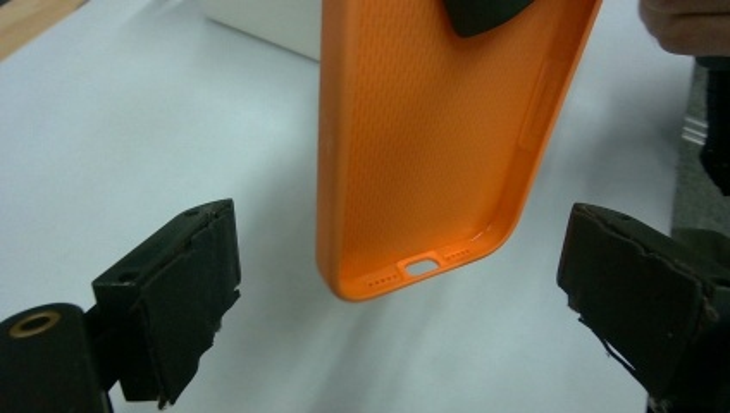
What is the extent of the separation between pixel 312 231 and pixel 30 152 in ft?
0.679

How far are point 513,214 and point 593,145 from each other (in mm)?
152

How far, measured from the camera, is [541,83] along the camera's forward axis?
147 millimetres

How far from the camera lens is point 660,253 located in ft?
0.220

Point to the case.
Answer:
(431,147)

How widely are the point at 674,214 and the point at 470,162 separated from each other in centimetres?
19.3

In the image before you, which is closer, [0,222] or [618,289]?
[618,289]

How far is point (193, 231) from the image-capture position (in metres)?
0.071

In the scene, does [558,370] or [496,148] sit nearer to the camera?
[496,148]

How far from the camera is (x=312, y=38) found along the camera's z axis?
0.279 m

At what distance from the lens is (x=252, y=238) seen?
0.760 feet

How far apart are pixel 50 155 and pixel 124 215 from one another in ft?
0.257

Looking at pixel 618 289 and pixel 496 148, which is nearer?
pixel 618 289

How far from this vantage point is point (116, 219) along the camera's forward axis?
0.770 ft

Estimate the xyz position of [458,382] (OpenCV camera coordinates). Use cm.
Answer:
(5.0, 9.3, 19.7)

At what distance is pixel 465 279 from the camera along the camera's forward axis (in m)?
0.223

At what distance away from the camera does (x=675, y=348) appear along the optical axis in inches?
2.49

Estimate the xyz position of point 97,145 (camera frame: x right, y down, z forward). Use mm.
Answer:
(-188, -43, 261)
